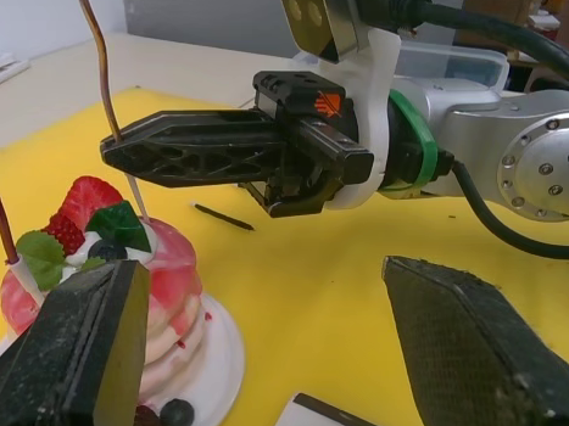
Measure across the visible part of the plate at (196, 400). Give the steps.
Real size ≈ 2.8 cm
Endpoints: (166, 387), (226, 414)
Size in pixels = √((226 − 166)² + (414 − 387)²) = 66 px
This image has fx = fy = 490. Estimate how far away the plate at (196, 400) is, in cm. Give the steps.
Depth = focal length × real size ÷ size in pixels = 490 × 2.8 ÷ 66 = 20.8 cm
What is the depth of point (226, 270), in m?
0.284
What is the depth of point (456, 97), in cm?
23.6
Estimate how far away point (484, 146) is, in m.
0.232
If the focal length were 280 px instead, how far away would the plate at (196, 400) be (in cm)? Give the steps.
Depth = focal length × real size ÷ size in pixels = 280 × 2.8 ÷ 66 = 11.9 cm
